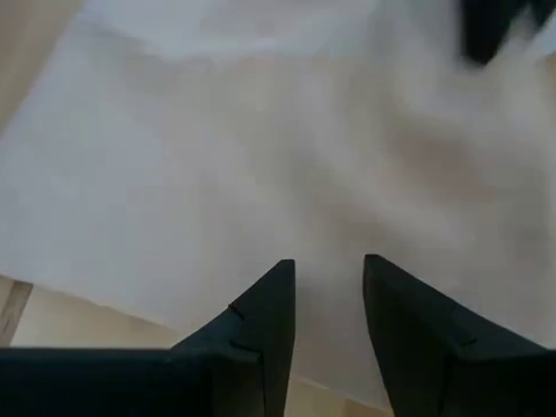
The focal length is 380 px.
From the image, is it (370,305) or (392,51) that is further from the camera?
(392,51)

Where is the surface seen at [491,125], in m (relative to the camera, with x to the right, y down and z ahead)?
(0.093, -0.036, 0.159)

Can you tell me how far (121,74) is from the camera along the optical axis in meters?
0.191

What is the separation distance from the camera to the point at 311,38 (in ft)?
0.607

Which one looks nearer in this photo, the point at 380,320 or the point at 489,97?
the point at 380,320

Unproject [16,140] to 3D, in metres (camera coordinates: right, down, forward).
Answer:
(-0.125, -0.032, 0.184)

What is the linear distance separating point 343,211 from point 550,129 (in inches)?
3.83

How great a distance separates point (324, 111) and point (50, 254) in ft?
0.438

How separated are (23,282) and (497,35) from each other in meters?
0.202

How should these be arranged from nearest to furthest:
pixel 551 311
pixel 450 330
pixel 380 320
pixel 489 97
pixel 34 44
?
pixel 450 330, pixel 380 320, pixel 551 311, pixel 489 97, pixel 34 44

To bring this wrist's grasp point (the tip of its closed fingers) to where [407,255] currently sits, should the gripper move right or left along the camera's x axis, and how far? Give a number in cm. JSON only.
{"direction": "right", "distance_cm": 3.5}

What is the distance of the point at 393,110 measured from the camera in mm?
166

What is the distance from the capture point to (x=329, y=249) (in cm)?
14.8

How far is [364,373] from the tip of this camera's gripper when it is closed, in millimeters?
46

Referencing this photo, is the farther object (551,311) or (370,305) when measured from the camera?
(551,311)

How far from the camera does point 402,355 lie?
7.4cm

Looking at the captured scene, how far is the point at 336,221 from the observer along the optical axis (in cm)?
15.2

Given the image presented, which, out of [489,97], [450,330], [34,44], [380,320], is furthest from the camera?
[34,44]

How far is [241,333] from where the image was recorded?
6.3 cm

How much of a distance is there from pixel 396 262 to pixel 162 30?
0.164m

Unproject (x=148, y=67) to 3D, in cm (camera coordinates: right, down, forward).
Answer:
(-6.4, -7.0, 19.0)

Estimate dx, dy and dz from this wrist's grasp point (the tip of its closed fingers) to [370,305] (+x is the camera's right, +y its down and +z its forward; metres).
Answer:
(0.008, 0.004, -0.014)

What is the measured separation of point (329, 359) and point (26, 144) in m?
0.169

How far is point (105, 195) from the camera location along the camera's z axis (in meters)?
0.169

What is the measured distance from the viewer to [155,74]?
188mm

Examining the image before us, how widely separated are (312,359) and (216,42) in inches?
6.14

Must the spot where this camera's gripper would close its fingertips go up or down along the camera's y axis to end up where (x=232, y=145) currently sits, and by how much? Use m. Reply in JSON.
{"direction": "up", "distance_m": 0.049}
